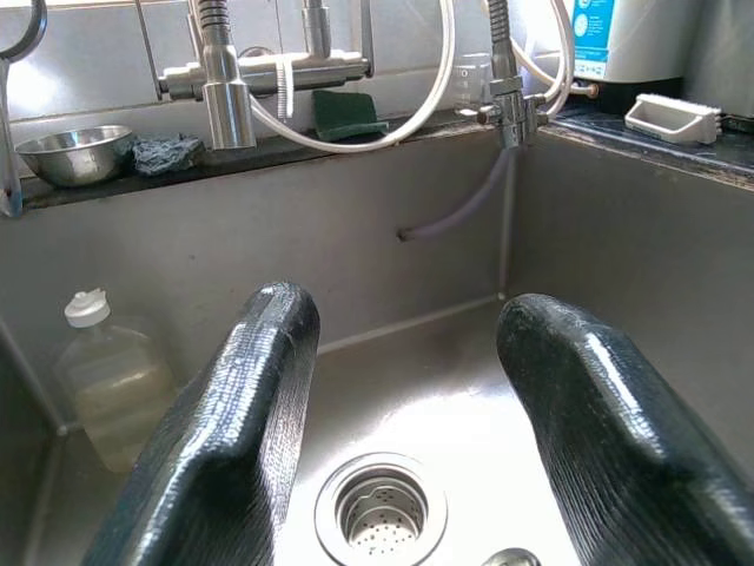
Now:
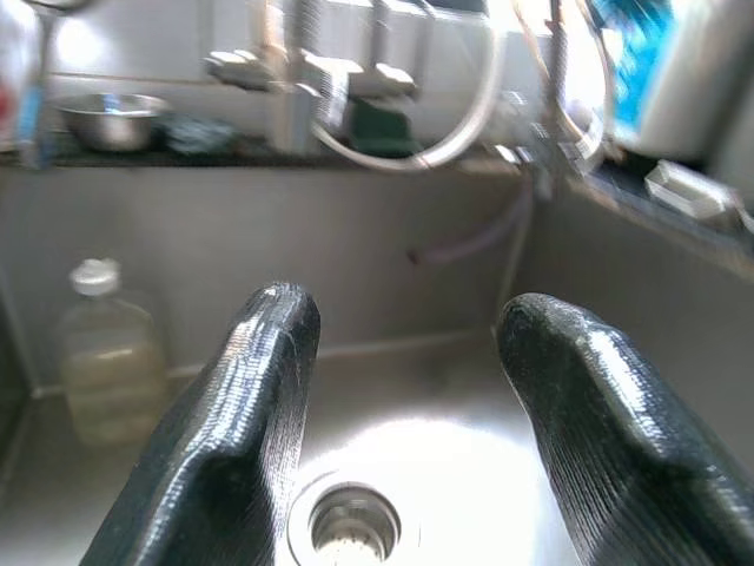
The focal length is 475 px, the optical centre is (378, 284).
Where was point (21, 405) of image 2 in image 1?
[48, 444]
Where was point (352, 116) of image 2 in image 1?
[314, 106]
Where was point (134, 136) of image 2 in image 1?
[99, 166]
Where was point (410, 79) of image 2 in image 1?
[365, 58]
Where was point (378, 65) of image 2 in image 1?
[330, 51]
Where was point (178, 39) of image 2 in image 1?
[125, 63]
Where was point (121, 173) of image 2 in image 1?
[96, 205]
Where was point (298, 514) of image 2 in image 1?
[324, 505]
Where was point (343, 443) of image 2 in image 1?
[363, 431]
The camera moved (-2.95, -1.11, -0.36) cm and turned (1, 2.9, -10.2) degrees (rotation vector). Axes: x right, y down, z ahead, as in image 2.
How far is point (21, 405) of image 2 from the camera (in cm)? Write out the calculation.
In image 1: (48, 444)
Lens distortion: small
Without the rotation = (48, 444) rotated by (-1, -2.9, 10.2) degrees = (-16, 394)
Disparity in x = -16 - 21 = -37 px
Pixels from centre = -16 - 378 = -394 px
Depth = (focal length * move right - pixels from centre * move ahead) / disparity = (475 * (-2.95) - (-394) * (-0.36)) / (-37) = (-1401.25 - 141.84) / (-37) = -1543.09 / (-37) = 41.7 cm
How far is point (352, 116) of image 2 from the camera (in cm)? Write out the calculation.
In image 1: (314, 106)
Lens distortion: small
Without the rotation = (314, 106) rotated by (-1, -2.9, 10.2) degrees = (322, 104)
Disparity in x = 322 - 352 = -30 px
Pixels from centre = 322 - 378 = -56 px
Depth = (focal length * move right - pixels from centre * move ahead) / disparity = (475 * (-2.95) - (-56) * (-0.36)) / (-30) = (-1401.25 - 20.16) / (-30) = -1421.41 / (-30) = 47.4 cm
